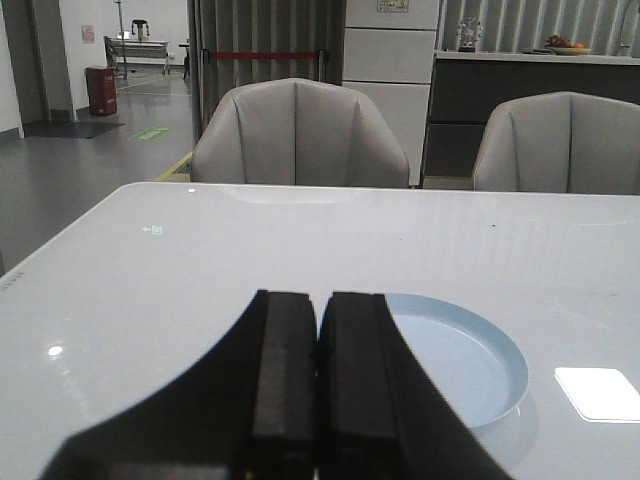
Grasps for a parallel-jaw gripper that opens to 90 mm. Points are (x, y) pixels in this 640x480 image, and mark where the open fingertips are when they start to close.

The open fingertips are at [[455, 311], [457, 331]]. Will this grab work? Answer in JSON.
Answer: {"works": true}

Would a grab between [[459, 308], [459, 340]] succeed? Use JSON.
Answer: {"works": true}

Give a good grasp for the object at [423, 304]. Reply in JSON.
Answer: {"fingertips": [[478, 357], [515, 336]]}

